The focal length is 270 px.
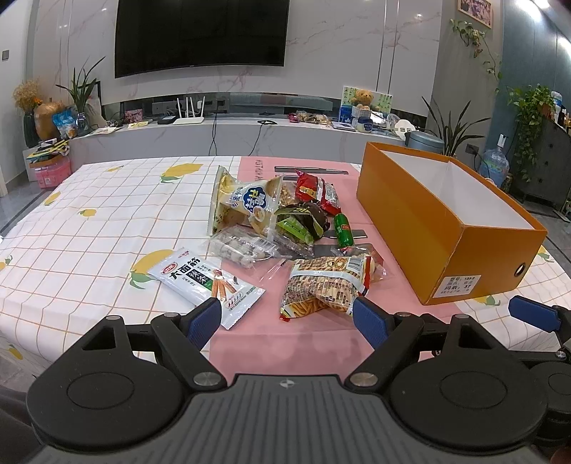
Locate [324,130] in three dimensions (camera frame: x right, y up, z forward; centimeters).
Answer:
(22.3, 66.4, 153.9)

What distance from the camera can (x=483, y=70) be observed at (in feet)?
4.762

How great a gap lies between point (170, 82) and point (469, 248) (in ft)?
6.340

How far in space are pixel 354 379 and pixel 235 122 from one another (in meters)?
1.680

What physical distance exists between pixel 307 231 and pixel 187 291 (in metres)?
0.165

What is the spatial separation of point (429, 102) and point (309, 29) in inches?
41.49

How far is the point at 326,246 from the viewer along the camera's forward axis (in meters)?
0.368

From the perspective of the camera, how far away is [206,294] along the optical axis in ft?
0.895

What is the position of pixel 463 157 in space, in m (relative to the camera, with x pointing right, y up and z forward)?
(1.570, 0.724, 1.953)

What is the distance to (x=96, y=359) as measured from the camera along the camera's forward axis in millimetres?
57

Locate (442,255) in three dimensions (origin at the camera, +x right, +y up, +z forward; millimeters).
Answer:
(161, -18, 247)

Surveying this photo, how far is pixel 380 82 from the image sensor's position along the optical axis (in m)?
1.591

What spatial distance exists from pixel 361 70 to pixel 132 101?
1.661 meters

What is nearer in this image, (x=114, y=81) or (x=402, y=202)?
(x=402, y=202)

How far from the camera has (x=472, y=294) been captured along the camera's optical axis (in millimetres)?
281

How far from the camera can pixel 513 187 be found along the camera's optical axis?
1.982 meters

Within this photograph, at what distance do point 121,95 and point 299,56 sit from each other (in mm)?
1310

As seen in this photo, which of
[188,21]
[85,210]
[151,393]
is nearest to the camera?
[151,393]

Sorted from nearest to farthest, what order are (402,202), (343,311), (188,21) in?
1. (343,311)
2. (402,202)
3. (188,21)

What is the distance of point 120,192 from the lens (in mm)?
477

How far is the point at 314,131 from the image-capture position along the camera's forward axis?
1.542 m

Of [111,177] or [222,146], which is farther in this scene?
[222,146]

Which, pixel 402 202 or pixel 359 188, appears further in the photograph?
pixel 359 188
